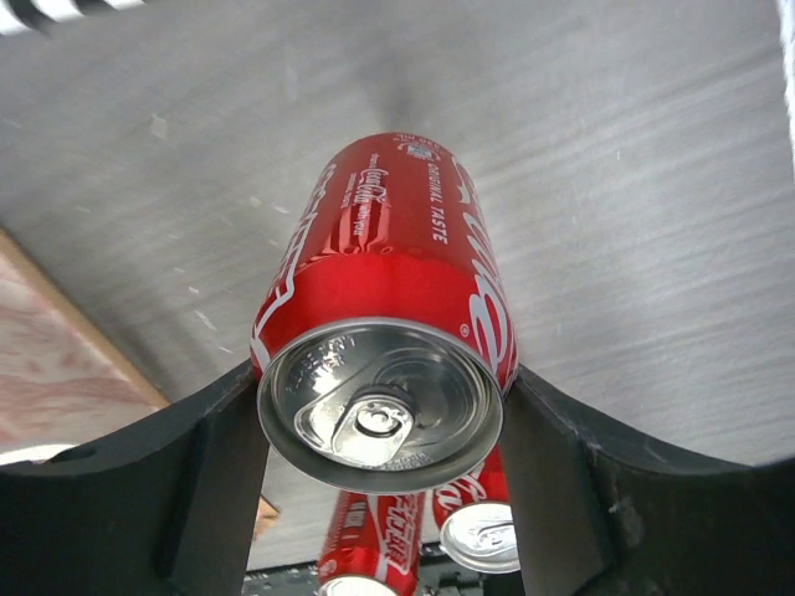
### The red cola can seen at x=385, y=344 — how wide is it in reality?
61 millimetres

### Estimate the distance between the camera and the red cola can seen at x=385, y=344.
102 millimetres

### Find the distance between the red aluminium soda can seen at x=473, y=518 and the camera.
253 millimetres

